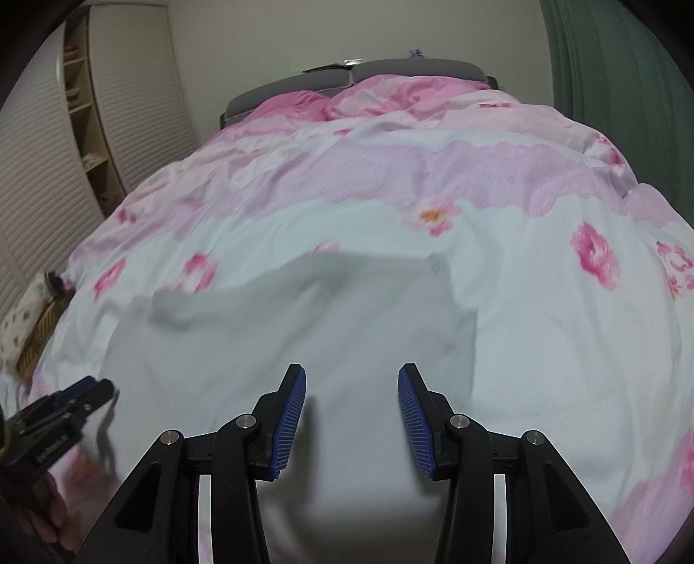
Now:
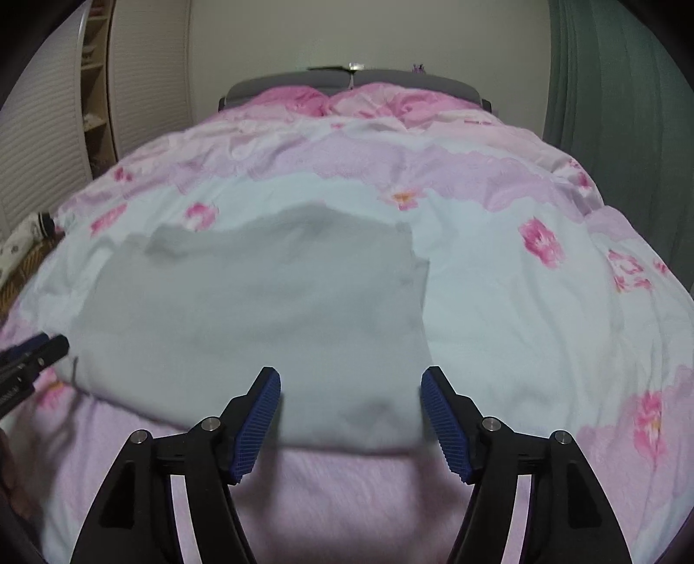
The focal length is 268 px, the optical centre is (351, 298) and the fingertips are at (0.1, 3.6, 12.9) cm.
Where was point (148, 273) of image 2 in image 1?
[154, 349]
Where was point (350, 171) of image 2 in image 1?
[364, 190]
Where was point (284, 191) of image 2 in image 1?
[290, 230]
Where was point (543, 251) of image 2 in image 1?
[599, 266]
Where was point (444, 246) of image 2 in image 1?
[490, 278]
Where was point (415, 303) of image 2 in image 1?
[464, 383]
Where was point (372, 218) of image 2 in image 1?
[399, 255]
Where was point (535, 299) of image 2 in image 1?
[598, 340]
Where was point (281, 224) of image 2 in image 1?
[289, 282]
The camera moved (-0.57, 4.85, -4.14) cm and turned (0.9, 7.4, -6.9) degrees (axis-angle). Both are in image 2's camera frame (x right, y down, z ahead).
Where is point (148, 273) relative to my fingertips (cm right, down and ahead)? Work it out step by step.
Match in image 1: (154, 349)
Lens distortion: significant, but it mostly cancels in the depth
Corrected for the turn = (154, 349) rotated by (-0.9, -7.4, 6.9) degrees = (88, 330)
Shift in x = 88 - 148 = -60 px
Pixels from centre = 88 - 351 = -263 px
Depth = (focal length * move right - pixels from centre * move ahead) / shift = (268 * (-0.57) - (-263) * (-4.14)) / (-60) = (-152.76 - 1088.82) / (-60) = -1241.58 / (-60) = 20.7 cm
Right of the camera: about -19.9 cm
Down from the camera: about -2.5 cm
From the fingertips = (right, down, depth) - fingertips = (-19.9, -2.5, 20.7) - (0.1, 3.6, 12.9) = (-20.0, -6.1, 7.8) cm
Between the fingers? no
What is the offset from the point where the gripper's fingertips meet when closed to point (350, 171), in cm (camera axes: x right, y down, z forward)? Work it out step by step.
Match in image 1: (364, 190)
Lens distortion: too large to triangulate
Depth by eye: about 29.8 cm
Right of the camera: about -0.1 cm
Down from the camera: about -15.4 cm
From the fingertips = (right, down, depth) - fingertips = (-0.1, -15.4, 29.8) - (0.1, 3.6, 12.9) = (-0.2, -19.0, 16.9) cm
Between the fingers? no
